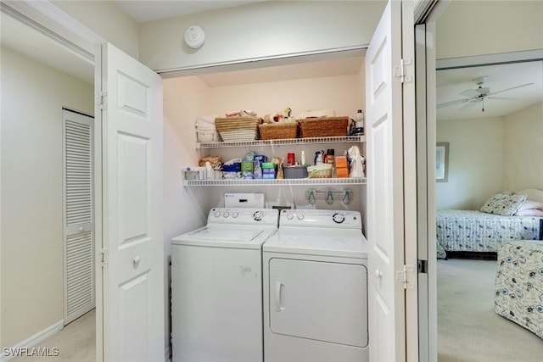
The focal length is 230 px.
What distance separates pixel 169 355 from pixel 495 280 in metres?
2.57

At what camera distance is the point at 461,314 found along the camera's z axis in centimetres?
179

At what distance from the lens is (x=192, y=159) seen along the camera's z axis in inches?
88.5

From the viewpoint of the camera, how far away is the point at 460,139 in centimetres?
159

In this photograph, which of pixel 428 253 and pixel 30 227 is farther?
pixel 30 227

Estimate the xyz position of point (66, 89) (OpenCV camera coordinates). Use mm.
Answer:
(-1774, -794, 1979)

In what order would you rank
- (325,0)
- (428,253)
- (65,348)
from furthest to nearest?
(65,348), (325,0), (428,253)

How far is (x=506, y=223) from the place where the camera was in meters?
1.48

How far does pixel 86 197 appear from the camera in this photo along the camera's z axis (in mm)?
2213

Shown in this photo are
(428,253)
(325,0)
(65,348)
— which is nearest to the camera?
(428,253)

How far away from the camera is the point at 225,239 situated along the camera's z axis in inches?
69.0

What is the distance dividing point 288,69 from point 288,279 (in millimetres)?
1838

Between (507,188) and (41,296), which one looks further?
(41,296)

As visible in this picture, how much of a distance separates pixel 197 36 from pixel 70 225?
6.62 feet

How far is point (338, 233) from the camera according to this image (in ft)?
6.52

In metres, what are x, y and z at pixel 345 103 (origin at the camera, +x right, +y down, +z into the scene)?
(0.75, -0.79, 2.30)

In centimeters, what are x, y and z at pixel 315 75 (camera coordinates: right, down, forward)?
(44, -107, 230)

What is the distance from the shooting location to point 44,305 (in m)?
1.94

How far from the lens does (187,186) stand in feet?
7.05

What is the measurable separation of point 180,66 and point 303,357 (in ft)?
7.02

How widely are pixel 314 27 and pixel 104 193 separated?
4.85 ft

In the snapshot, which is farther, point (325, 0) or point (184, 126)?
point (184, 126)

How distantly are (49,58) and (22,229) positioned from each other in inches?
54.0
